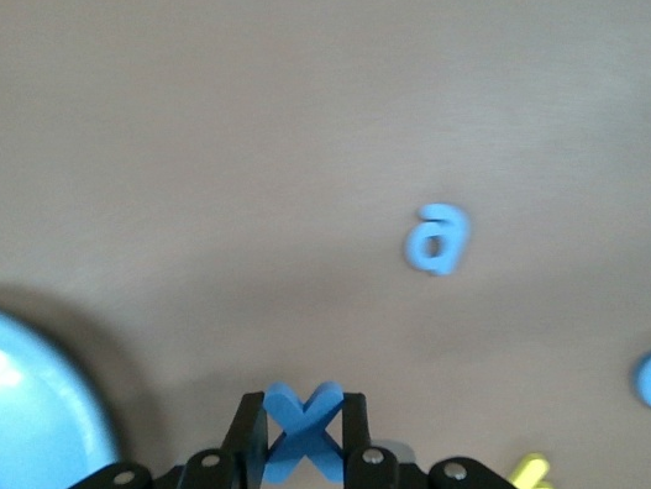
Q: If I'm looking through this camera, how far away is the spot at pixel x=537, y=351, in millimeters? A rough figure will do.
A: 236
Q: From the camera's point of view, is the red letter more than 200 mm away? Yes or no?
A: red letter not found
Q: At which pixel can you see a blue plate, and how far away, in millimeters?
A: x=11, y=379, 249 mm
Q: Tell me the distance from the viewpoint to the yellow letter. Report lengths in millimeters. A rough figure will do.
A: 228
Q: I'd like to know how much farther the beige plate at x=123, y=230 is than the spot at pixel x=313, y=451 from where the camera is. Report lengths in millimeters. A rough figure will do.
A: not in this picture
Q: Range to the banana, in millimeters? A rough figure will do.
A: banana not visible
